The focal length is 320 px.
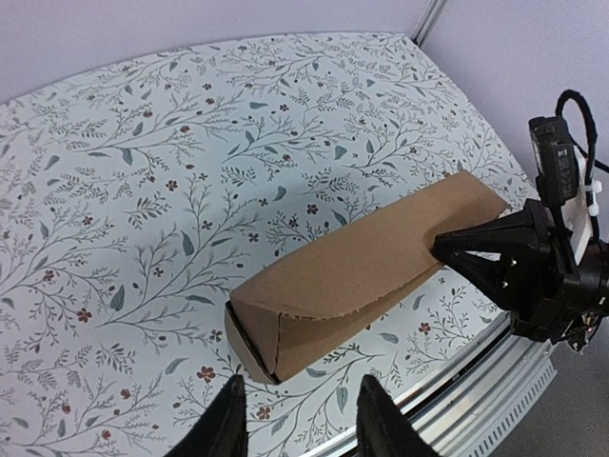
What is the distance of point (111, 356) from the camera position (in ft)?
1.00

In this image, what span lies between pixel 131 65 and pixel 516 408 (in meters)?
0.90

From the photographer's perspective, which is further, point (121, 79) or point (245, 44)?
point (245, 44)

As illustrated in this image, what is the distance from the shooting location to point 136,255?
36.6 centimetres

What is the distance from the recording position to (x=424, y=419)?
346mm

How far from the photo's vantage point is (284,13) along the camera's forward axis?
1.975 ft

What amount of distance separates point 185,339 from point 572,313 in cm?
37.1

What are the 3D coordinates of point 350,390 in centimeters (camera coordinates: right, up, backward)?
(5.9, -19.9, -34.9)

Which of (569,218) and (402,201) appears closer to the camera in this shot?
(569,218)

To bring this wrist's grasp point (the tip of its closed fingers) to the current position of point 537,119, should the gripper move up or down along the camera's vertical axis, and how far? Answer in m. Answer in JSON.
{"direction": "up", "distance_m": 0.118}

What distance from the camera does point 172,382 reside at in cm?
31.1

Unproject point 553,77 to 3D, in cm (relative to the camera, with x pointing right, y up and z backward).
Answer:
(56.7, 32.8, -52.8)

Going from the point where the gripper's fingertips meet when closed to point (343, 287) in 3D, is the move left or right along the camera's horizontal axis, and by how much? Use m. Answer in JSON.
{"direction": "right", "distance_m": 0.027}

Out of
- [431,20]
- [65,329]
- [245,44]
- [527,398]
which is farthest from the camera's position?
[431,20]

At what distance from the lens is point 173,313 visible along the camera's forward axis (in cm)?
34.6

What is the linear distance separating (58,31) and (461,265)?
674 millimetres

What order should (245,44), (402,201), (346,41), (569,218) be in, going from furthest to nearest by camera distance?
(346,41) → (245,44) → (402,201) → (569,218)

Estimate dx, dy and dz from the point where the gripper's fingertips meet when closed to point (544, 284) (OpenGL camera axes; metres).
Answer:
(0.163, 0.012, -0.080)

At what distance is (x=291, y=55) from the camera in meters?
0.61

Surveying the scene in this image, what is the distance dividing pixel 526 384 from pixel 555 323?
13.91 inches

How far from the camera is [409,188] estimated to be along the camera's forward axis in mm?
511

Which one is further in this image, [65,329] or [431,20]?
[431,20]

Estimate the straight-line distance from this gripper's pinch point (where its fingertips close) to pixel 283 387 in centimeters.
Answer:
27.9

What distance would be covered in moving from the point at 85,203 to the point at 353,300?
38.3 cm

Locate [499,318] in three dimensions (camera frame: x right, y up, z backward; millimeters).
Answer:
(317, -153, -440)

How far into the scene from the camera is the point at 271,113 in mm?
519

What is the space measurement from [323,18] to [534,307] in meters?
0.72
